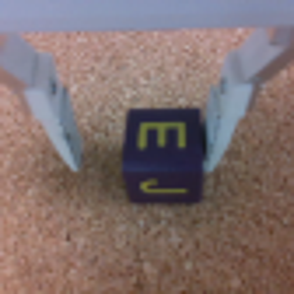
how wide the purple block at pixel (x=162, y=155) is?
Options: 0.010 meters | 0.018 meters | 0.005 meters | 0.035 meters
0.035 meters
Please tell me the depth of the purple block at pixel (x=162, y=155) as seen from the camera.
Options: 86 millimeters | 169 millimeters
169 millimeters
